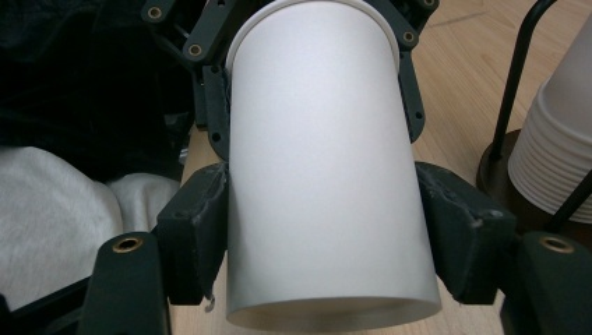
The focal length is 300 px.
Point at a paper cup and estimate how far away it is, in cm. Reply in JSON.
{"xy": [331, 267], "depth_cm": 6.2}
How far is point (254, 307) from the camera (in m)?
0.067
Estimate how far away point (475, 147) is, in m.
0.257
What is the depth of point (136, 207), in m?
0.298
